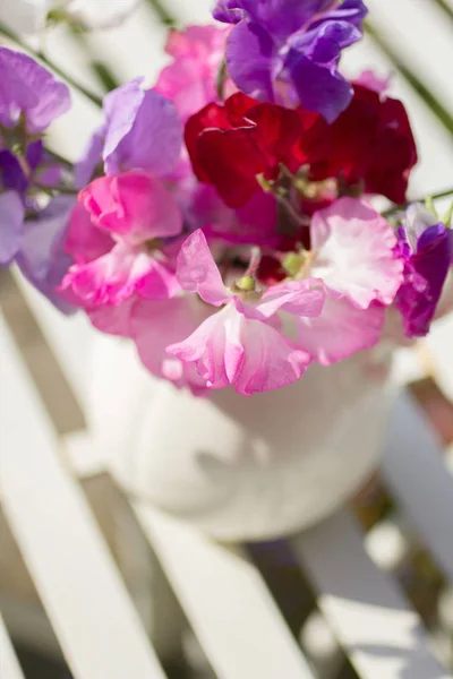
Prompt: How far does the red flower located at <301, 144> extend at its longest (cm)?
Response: 6.6

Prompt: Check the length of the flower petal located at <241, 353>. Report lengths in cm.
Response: 3.8

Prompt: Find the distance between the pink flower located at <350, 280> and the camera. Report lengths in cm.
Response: 38.6

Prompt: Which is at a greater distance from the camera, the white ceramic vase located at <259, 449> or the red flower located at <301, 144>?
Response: white ceramic vase

